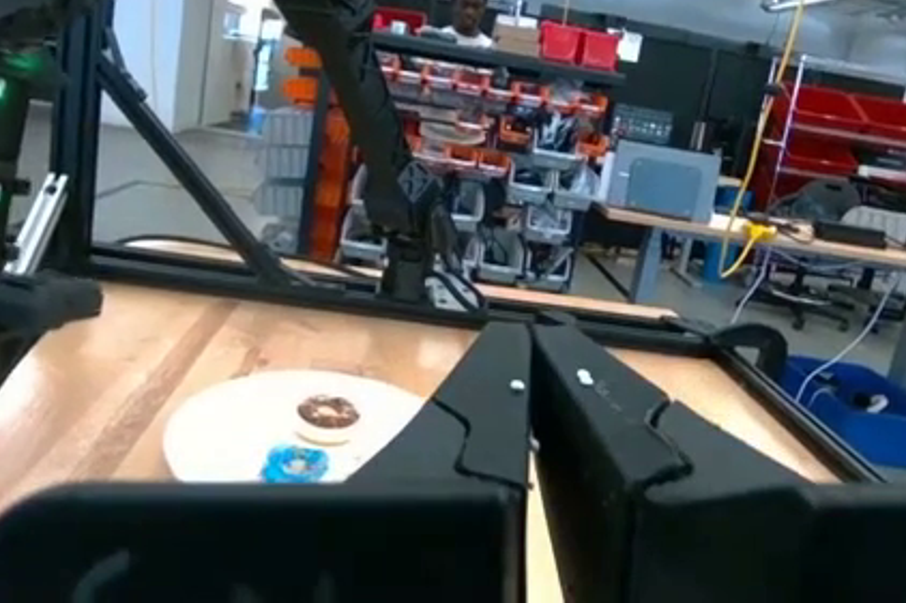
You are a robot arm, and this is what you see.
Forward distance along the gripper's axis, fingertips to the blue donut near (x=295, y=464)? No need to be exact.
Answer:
10 in
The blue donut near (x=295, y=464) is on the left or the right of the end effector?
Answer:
left
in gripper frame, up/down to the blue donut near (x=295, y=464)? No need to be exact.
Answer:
down by 9 in
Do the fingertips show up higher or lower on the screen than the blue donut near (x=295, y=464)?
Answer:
higher
